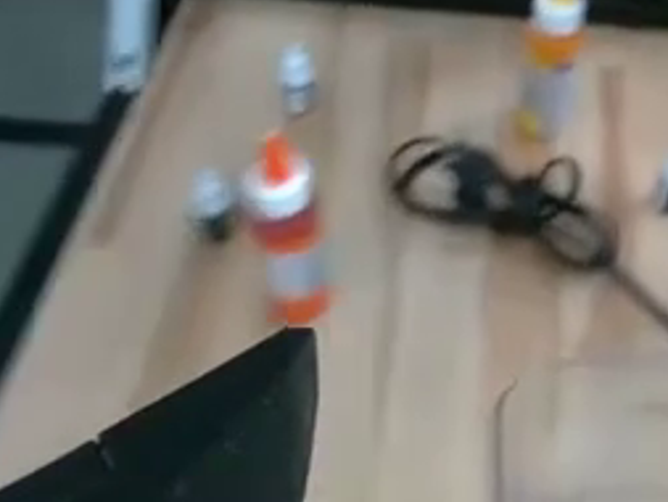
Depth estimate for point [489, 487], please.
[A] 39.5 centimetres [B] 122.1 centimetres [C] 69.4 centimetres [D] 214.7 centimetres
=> [A] 39.5 centimetres
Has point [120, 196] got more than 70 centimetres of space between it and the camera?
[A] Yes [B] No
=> [B] No
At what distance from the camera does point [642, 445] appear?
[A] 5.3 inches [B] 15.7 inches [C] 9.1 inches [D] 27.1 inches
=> [B] 15.7 inches
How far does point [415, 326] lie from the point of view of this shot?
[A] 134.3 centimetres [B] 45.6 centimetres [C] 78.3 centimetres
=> [B] 45.6 centimetres
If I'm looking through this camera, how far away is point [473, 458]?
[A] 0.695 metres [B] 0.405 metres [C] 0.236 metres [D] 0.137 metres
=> [B] 0.405 metres
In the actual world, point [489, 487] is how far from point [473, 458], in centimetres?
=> 1.6 centimetres.
